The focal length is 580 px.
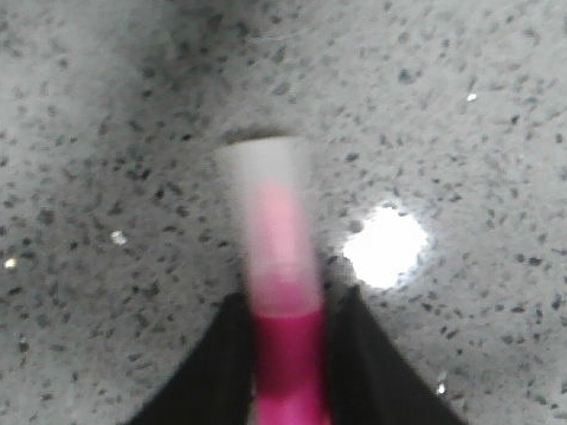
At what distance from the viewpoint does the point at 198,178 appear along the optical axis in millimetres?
124

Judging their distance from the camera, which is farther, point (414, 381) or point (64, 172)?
point (64, 172)

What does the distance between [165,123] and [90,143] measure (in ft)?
0.052

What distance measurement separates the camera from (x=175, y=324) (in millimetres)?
127

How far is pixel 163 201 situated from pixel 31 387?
0.047 metres

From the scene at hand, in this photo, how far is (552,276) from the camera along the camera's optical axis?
0.130 metres

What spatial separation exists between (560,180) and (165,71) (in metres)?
0.089

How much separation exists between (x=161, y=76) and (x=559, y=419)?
116 millimetres

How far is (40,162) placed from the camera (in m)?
0.121

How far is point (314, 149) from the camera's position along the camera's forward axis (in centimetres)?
12.5

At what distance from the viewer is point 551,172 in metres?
0.128

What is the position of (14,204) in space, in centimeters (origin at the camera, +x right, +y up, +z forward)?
(-5.5, 0.2, 12.2)

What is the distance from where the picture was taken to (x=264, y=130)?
0.405ft

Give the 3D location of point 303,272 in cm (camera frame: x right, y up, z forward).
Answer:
(0.4, -1.2, 11.5)

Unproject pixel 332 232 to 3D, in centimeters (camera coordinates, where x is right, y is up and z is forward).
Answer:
(1.1, -0.4, 12.7)

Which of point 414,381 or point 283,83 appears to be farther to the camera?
point 283,83

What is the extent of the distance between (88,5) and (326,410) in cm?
9.4

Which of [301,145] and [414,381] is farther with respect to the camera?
[301,145]

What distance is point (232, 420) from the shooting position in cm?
9.3

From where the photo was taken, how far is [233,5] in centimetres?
12.0

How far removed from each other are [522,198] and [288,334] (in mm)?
60
